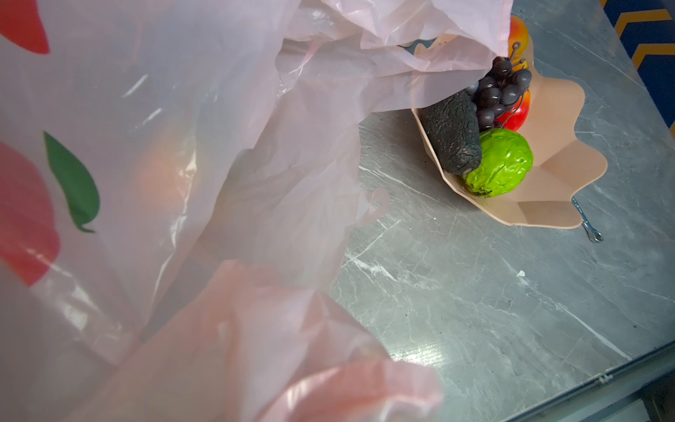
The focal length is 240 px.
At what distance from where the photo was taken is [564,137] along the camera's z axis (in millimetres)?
308

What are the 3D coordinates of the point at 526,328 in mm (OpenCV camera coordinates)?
(228, 131, 274)

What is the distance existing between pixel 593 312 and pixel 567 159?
7.36 inches

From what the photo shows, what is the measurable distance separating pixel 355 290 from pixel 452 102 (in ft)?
0.658

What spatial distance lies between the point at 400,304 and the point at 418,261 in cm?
4.9

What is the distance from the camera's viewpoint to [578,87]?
30.4 centimetres

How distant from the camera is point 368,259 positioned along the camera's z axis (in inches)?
9.86

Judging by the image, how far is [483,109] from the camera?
10.18 inches

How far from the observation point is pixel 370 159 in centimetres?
28.0

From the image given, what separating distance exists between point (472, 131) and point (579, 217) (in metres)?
0.152

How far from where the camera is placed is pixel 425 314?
250 mm

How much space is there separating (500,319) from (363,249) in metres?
0.179

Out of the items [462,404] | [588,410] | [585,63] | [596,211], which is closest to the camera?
[462,404]

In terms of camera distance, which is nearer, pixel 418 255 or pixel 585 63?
pixel 418 255

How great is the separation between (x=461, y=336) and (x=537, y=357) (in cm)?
10.2

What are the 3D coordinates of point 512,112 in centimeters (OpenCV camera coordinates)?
(21.3, -10.6, 27.7)

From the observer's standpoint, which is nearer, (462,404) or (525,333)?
(462,404)

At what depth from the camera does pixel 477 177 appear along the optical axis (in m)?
0.249

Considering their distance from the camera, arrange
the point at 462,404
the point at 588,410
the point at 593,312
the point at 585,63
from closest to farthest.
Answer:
the point at 462,404 < the point at 588,410 < the point at 593,312 < the point at 585,63

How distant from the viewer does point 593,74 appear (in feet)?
1.462

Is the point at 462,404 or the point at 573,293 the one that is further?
the point at 573,293

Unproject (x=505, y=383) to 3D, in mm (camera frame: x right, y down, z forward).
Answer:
(186, 175, 252)

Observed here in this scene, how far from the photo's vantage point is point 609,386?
28.1 centimetres
